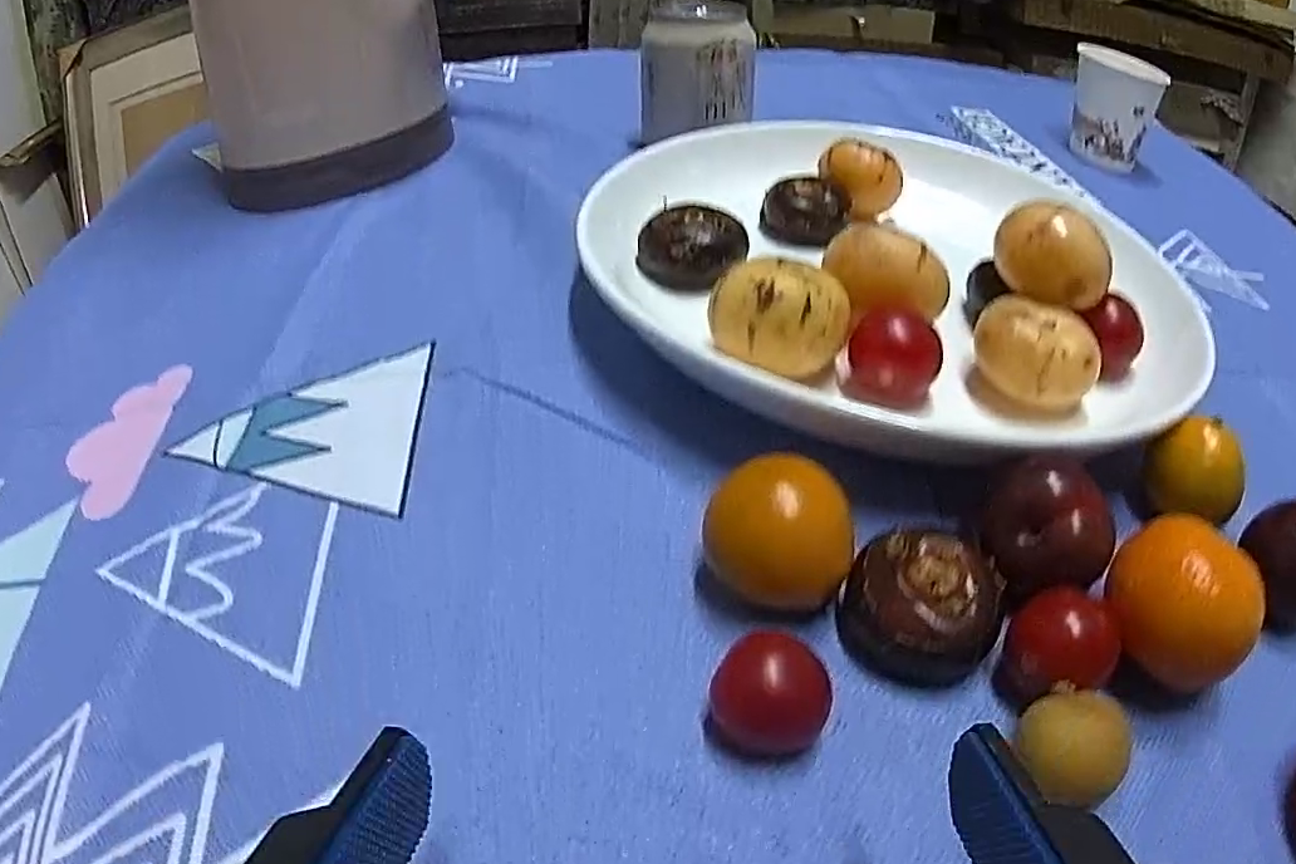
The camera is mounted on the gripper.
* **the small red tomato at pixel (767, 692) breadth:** 27 mm
